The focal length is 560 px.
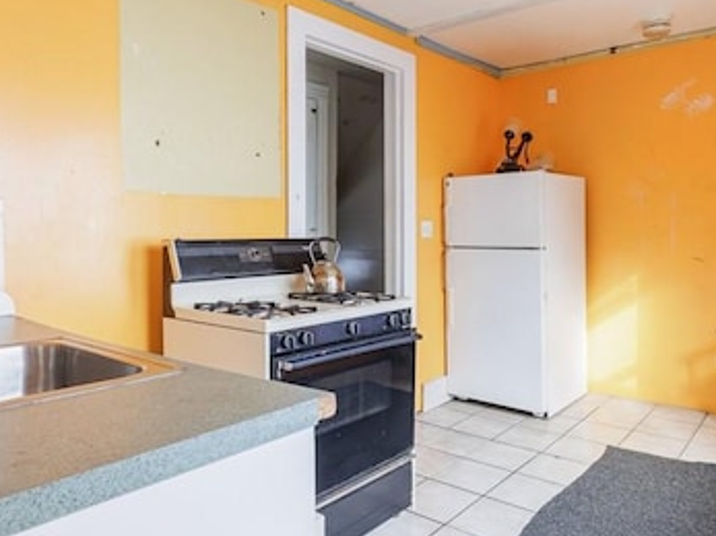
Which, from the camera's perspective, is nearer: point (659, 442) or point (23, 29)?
point (23, 29)

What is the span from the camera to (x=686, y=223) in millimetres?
3392

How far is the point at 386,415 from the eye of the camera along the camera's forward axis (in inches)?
93.3

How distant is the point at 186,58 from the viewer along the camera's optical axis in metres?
2.40

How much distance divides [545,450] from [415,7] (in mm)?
2581

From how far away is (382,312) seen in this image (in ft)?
7.72

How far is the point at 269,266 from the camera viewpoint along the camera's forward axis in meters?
2.59

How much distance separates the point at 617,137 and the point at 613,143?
0.05m

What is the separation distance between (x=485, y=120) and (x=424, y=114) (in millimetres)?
777

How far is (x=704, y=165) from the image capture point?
3295mm

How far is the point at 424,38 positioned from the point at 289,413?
10.7ft

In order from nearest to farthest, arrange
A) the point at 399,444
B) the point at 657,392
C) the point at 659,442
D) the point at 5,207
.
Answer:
the point at 5,207, the point at 399,444, the point at 659,442, the point at 657,392

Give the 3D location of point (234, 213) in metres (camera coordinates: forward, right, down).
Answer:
(2.62, -0.55, -0.26)

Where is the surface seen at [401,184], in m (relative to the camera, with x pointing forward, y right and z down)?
(3.51, 0.30, -0.54)

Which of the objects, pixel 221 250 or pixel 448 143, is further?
pixel 448 143

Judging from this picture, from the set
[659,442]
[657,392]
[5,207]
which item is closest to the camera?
[5,207]

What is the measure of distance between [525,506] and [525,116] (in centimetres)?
289

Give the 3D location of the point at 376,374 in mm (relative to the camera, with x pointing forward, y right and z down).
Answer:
(2340, 93, 433)

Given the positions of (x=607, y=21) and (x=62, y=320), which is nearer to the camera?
(x=62, y=320)

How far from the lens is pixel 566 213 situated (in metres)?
3.57

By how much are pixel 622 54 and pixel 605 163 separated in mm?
758

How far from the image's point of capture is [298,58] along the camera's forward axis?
280cm

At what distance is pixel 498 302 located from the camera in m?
3.61
